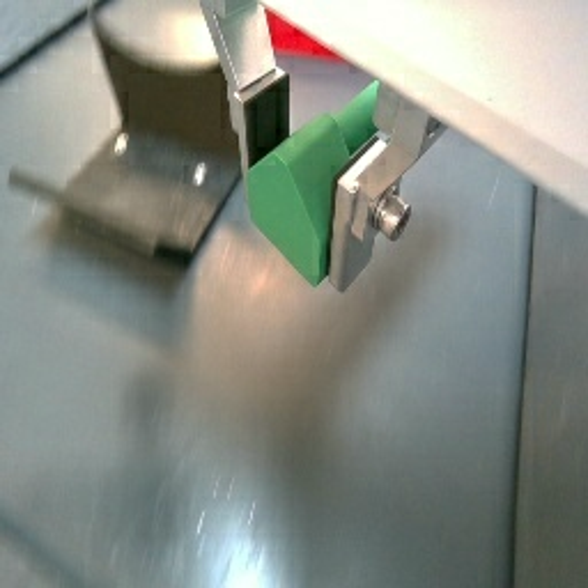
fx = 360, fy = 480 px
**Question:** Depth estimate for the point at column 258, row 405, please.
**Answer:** Looking through the camera, the point at column 258, row 405 is about 19.5 cm away.

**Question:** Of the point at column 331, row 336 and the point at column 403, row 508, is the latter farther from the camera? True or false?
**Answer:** False

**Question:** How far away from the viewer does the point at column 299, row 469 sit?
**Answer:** As far as I can tell, the point at column 299, row 469 is 17.9 cm from the camera.

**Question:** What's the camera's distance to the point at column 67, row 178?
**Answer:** Along the camera's viewing axis, the point at column 67, row 178 is 29.0 cm out.

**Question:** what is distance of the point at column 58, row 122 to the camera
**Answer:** From the lens, the point at column 58, row 122 is about 32.7 cm away.

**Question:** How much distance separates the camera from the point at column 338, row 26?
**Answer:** Seen from the camera, the point at column 338, row 26 lies at a depth of 8.1 cm.

